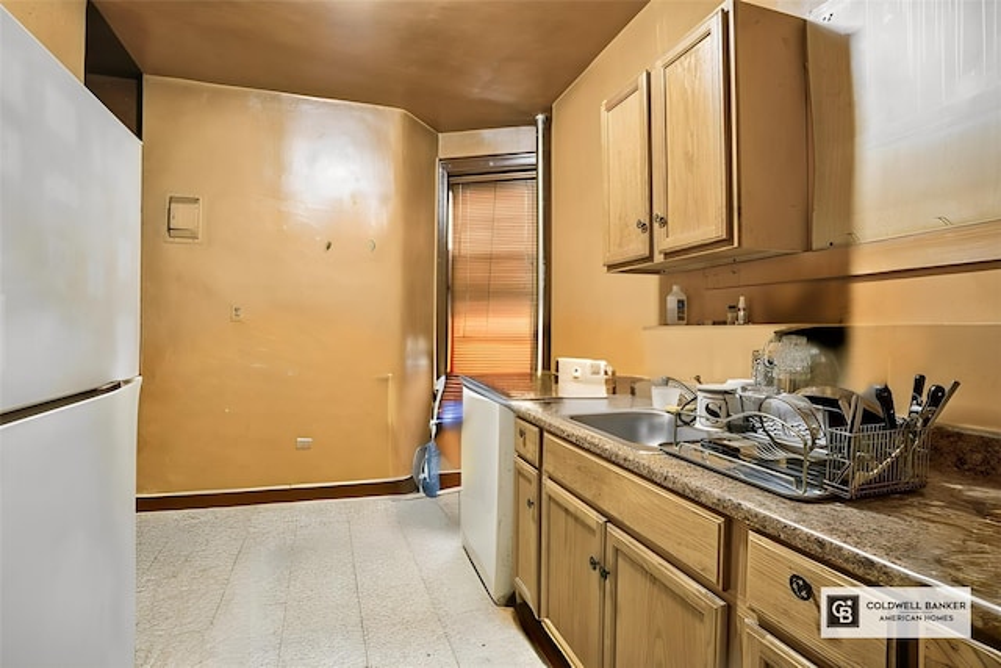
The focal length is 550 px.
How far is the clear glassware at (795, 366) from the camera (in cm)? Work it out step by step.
Opposite edges: (793, 335), (793, 391)
Actual size ≈ 15.7 cm
Size in the image = 391 - 335 = 56 px
Distance from the camera = focal length · actual size / size in the image = 550 · 15.7 / 56 = 154.2 cm
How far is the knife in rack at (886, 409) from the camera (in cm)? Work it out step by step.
Opposite edges: (879, 385), (896, 428)
Actual size ≈ 8.4 cm
Size in the image = √((896 - 879)² + (428 - 385)²) = 46 px
Distance from the camera = focal length · actual size / size in the image = 550 · 8.4 / 46 = 100.4 cm
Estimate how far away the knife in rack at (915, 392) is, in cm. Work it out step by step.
Opposite edges: (920, 373), (914, 415)
Actual size ≈ 7.9 cm
Size in the image = √((920 - 914)² + (415 - 373)²) = 42 px
Distance from the camera = focal length · actual size / size in the image = 550 · 7.9 / 42 = 103.5 cm
